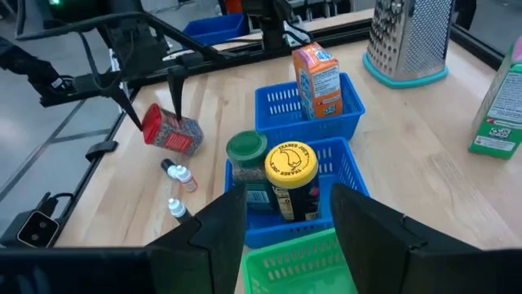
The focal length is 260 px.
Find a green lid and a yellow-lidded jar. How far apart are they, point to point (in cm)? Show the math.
Green lid: pixel (247, 144), depth ≈ 27.7 cm
Yellow-lidded jar: pixel (290, 160), depth ≈ 24.7 cm
Difference across the image ≈ 4.5 cm
Depth difference = 27.7 - 24.7 = 3.0 cm
Straight-line distance = √(difference across the image² + depth difference²) = √(4.5² + 3.0²) = 5.4 cm
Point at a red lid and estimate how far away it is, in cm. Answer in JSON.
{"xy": [151, 122], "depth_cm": 40.3}
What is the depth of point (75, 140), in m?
2.13
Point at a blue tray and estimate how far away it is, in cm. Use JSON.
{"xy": [271, 231], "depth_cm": 25.8}
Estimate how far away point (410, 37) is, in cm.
41.4
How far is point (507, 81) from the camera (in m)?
0.27
